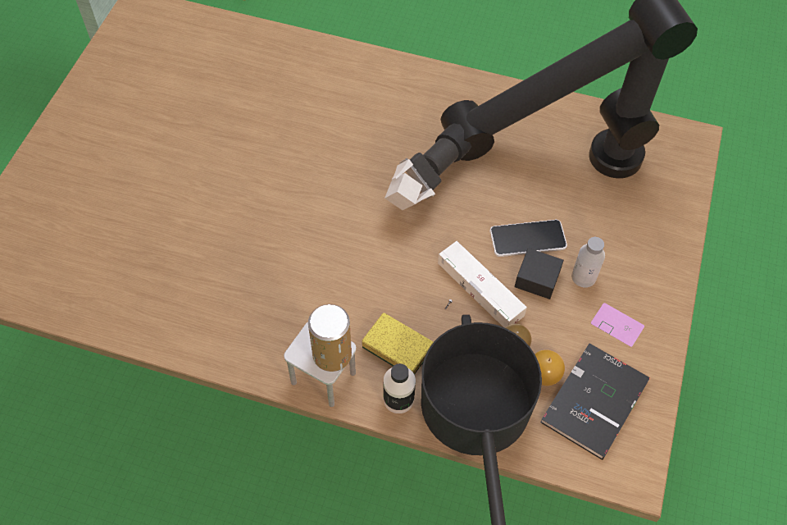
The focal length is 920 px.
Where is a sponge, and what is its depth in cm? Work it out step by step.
Location: (396, 343)
Edge pixels: (371, 329), (423, 360)
Span in the image = sqrt((423 - 371)^2 + (360 - 329)^2) = 61 px
Actual span ≈ 11.1 cm
Depth = focal length * actual span / span in the image = 920 * 11.1 / 61 = 167.4 cm
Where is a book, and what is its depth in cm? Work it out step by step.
Location: (595, 401)
Edge pixels: (564, 383), (626, 418)
Span in the image = sqrt((626 - 564)^2 + (418 - 383)^2) = 71 px
Actual span ≈ 12.1 cm
Depth = focal length * actual span / span in the image = 920 * 12.1 / 71 = 156.8 cm
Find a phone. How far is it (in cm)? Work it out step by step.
Location: (528, 238)
Edge pixels: (492, 242), (563, 234)
Span in the image = sqrt((563 - 492)^2 + (242 - 234)^2) = 71 px
Actual span ≈ 14.3 cm
Depth = focal length * actual span / span in the image = 920 * 14.3 / 71 = 185.3 cm
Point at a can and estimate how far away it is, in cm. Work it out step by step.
Location: (330, 337)
Edge pixels: (310, 339), (350, 336)
Span in the image = sqrt((350 - 310)^2 + (339 - 336)^2) = 40 px
Actual span ≈ 6.3 cm
Depth = focal length * actual span / span in the image = 920 * 6.3 / 40 = 144.9 cm
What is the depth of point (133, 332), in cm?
169.7
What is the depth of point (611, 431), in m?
1.591
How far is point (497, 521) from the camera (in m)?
1.379
